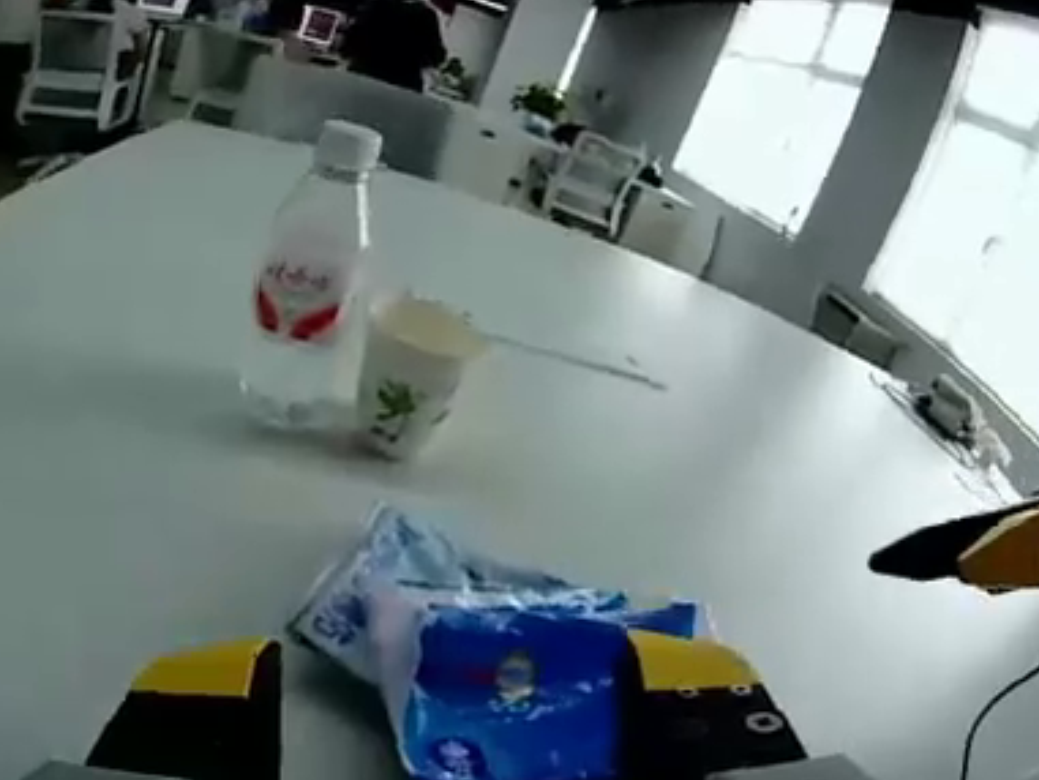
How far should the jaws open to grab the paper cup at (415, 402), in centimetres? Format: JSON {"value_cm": 5.5}
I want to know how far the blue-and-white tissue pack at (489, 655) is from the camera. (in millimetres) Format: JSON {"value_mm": 183}
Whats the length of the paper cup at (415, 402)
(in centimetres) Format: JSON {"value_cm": 9.7}
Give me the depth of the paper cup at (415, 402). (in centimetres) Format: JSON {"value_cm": 31.5}
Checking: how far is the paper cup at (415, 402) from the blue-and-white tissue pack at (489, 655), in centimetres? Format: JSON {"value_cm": 16.0}
